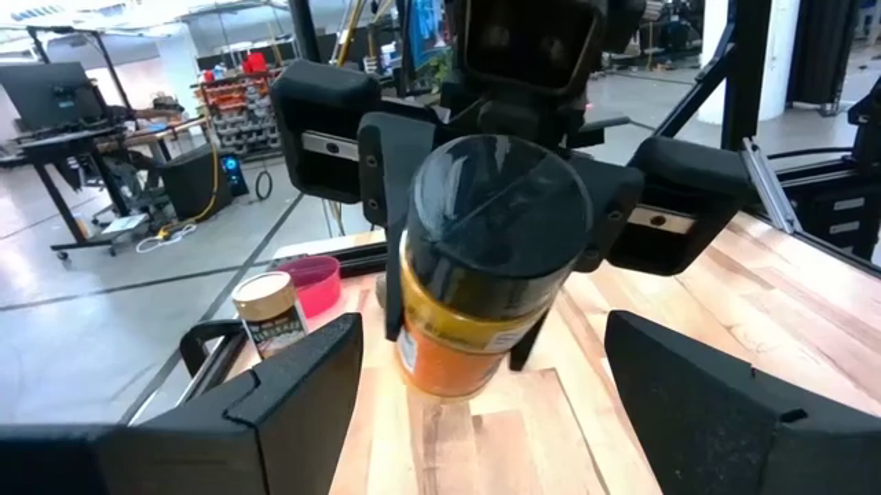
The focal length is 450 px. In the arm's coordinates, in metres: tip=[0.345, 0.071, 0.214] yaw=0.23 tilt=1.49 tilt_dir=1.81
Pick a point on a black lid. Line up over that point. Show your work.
Black lid: pixel (500, 200)
Where the gripper would land: (485, 329)
Offset right in the picture ≈ 0.009 m
Offset up in the picture ≈ 0.009 m
Picture right, in the arm's axes = (cos(yaw), sin(yaw)) = (cos(0.23), sin(0.23)) = (0.974, 0.228)
Picture up, in the arm's axes = (-sin(yaw), cos(yaw)) = (-0.228, 0.974)
Move = offset right · picture right + offset up · picture up = 0.009 · (0.974, 0.228) + 0.009 · (-0.228, 0.974) = (0.007, 0.011) m
New position = tip + move = (0.345, 0.071) + (0.007, 0.011) = (0.352, 0.082) m
Distance to move = √(0.007² + 0.011²) = 0.013 m
Lined up before the move (within 0.02 m)? 0.013 < 0.02, so yes
